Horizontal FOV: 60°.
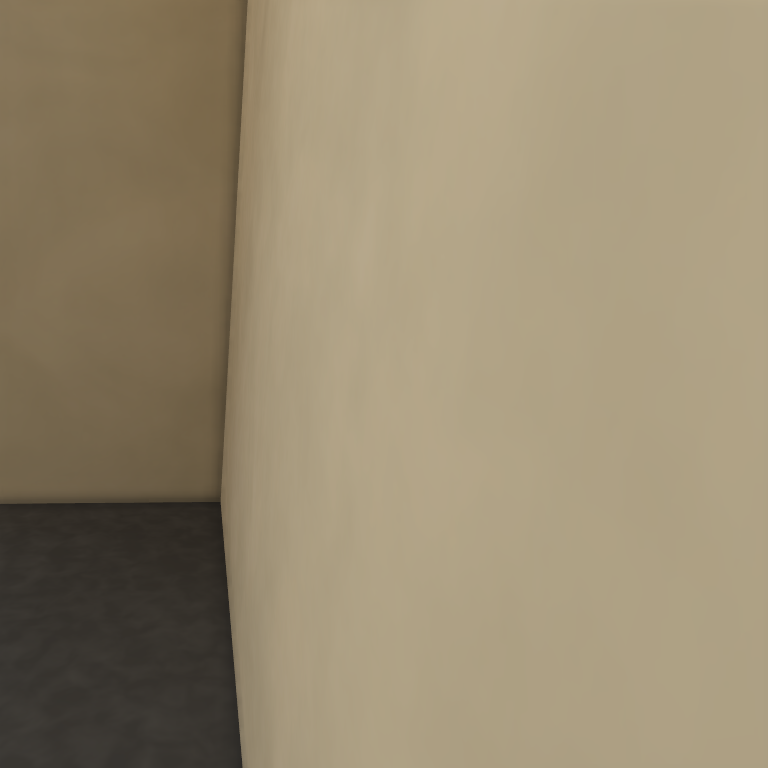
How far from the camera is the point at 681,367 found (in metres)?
0.119

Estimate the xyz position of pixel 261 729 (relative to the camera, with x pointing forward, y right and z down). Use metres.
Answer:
(0.685, -0.127, 0.358)

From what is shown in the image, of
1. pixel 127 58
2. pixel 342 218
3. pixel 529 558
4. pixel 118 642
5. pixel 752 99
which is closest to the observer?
pixel 752 99

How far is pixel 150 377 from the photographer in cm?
157.6

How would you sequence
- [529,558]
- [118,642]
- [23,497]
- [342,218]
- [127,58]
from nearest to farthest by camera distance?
[529,558] < [342,218] < [118,642] < [127,58] < [23,497]

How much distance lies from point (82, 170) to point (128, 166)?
3.77 inches

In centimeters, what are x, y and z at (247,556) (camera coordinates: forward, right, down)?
(91.5, -18.9, 23.9)

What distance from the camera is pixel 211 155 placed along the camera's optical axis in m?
1.503

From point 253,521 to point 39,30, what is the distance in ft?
3.848

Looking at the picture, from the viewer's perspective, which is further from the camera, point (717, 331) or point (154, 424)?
point (154, 424)

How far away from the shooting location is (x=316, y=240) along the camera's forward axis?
48.9cm

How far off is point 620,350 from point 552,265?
1.42 inches

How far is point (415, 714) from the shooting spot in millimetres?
244

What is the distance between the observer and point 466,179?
0.219m

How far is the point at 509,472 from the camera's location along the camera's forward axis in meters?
0.181

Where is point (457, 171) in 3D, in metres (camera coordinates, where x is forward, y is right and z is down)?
(0.227, 0.025, -0.073)

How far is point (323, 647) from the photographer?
40.6 cm

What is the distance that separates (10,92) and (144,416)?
745 mm

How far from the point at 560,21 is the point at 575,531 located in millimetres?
125

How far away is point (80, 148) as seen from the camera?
1431mm

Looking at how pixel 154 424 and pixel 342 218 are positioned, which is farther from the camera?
pixel 154 424

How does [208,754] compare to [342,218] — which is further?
[208,754]

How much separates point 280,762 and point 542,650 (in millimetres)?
482
